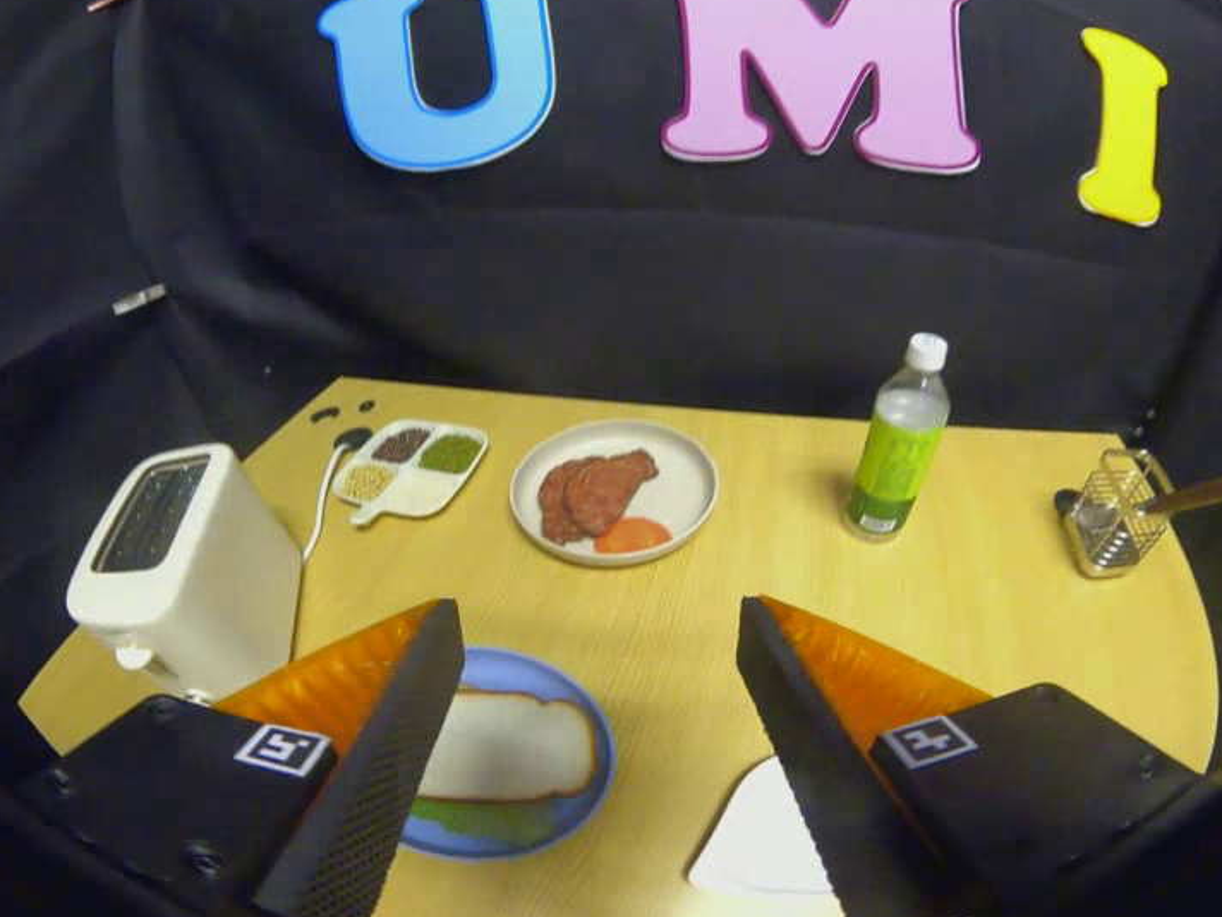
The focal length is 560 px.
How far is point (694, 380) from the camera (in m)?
0.713
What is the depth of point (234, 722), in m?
0.066
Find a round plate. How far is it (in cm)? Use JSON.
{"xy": [678, 495], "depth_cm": 54.1}
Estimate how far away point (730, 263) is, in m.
0.614
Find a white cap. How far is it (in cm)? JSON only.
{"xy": [929, 349], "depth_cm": 35.8}
